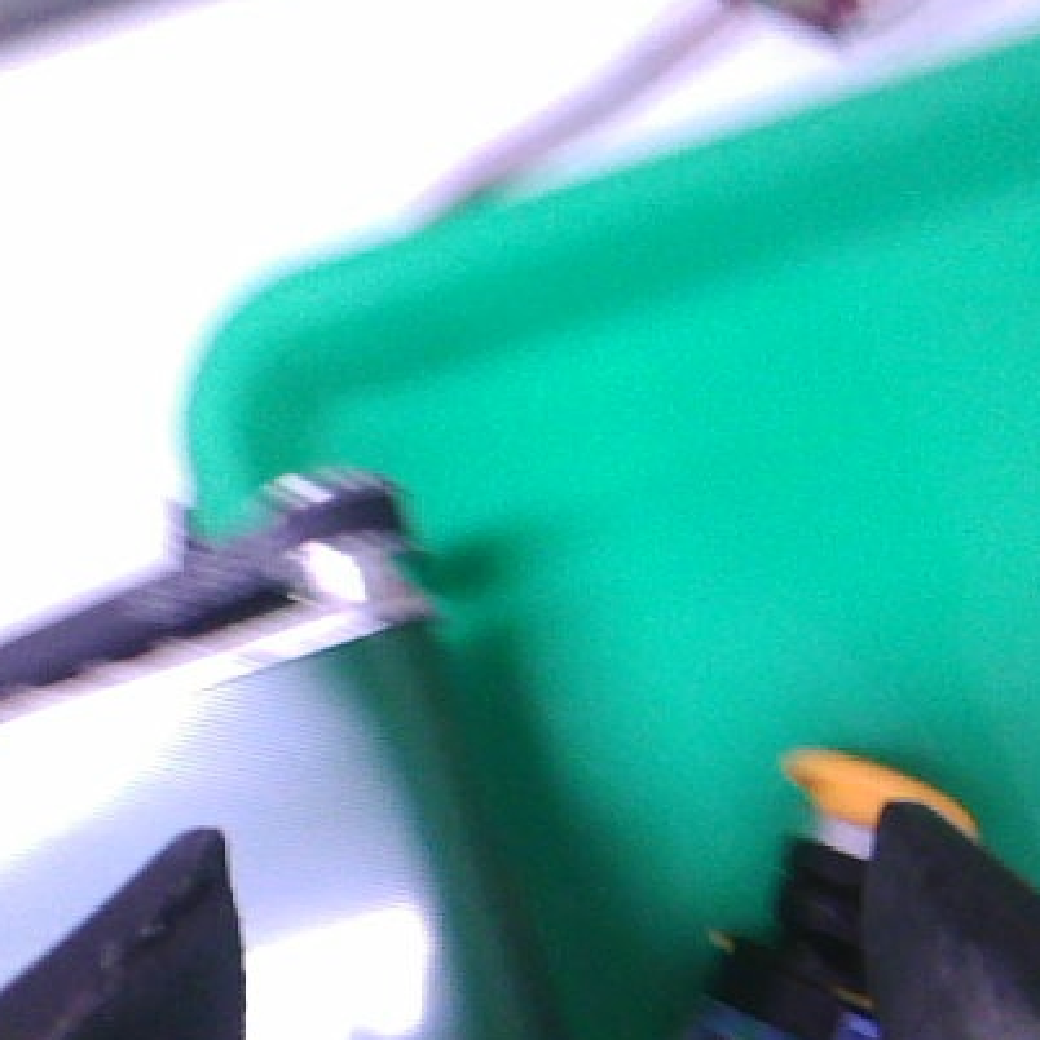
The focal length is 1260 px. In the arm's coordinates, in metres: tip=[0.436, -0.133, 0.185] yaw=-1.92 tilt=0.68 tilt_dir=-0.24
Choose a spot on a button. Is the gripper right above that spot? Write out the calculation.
Button: pixel (821, 1012)
Spot straight below the gripper: (631, 957)
Gap right in the picture ≈ 0.037 m
Gap up in the picture ≈ -0.012 m
Picture right, in the arm's axes = (cos(yaw), sin(yaw)) = (cos(-1.92), sin(-1.92)) = (-0.342, -0.940)
Picture up, in the arm's axes = (-sin(yaw), cos(yaw)) = (0.940, -0.342)
Move = gap right × picture right + gap up × picture up = 0.037 × (-0.342, -0.940) + (-0.012) × (0.940, -0.342) = (-0.024, -0.031) m
Goal = tip + move = (0.436, -0.133) + (-0.024, -0.031) = (0.412, -0.164) m
Length of the move = √((-0.024)² + (-0.031)²) = 0.039 m
Lined up (within 0.02 m)? 0.039 ≥ 0.02, so no
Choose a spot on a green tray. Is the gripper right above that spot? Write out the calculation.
Green tray: pixel (963, 417)
Spot straight below the gripper: (631, 957)
Gap right in the picture ≈ 0.086 m
Gap up in the picture ≈ 0.121 m
Picture right, in the arm's axes = (cos(yaw), sin(yaw)) = (cos(-1.92), sin(-1.92)) = (-0.342, -0.940)
Picture up, in the arm's axes = (-sin(yaw), cos(yaw)) = (0.940, -0.342)
Move = gap right × picture right + gap up × picture up = 0.086 × (-0.342, -0.940) + 0.121 × (0.940, -0.342) = (0.084, -0.122) m
Goal = tip + move = (0.436, -0.133) + (0.084, -0.122) = (0.520, -0.255) m
Length of the move = √(0.084² + (-0.122)²) = 0.148 m
Lined up (within 0.02 m)? 0.148 ≥ 0.02, so no
